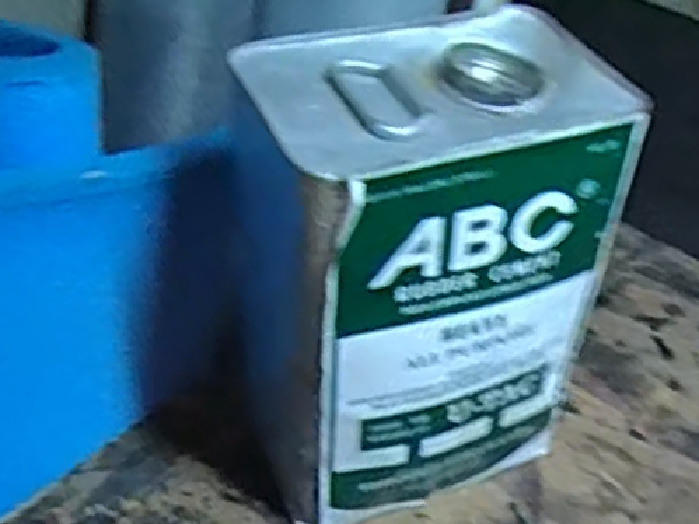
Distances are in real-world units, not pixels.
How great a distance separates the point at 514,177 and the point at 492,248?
0.035m

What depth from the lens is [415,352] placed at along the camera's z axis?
1.278ft

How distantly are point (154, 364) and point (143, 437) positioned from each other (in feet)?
0.142

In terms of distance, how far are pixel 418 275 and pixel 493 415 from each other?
119 millimetres

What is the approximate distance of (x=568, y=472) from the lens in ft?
1.632

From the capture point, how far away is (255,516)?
472 millimetres

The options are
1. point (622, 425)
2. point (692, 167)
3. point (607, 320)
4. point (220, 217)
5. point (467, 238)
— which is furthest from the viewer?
point (692, 167)

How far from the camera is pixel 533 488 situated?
48.8 centimetres

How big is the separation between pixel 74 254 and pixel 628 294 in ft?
1.253

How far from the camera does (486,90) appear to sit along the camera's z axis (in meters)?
0.380

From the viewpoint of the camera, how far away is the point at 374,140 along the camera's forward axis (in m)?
0.343

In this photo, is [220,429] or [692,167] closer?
[220,429]

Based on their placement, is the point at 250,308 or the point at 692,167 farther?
the point at 692,167

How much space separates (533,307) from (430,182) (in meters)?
0.101

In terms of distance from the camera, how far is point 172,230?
45.6cm

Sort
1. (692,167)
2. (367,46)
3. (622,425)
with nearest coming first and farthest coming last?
1. (367,46)
2. (622,425)
3. (692,167)

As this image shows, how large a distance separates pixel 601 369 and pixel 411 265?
0.254 metres

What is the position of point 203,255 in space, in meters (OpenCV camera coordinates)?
(-0.078, -0.003, 0.474)

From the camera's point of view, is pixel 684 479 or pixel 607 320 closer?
pixel 684 479

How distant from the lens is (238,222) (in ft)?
1.549

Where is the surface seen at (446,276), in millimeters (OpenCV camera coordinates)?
(41, 6, 369)

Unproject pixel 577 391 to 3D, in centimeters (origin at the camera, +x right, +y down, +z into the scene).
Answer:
(14.1, 8.0, 54.1)

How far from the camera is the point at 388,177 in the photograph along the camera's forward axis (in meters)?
0.321
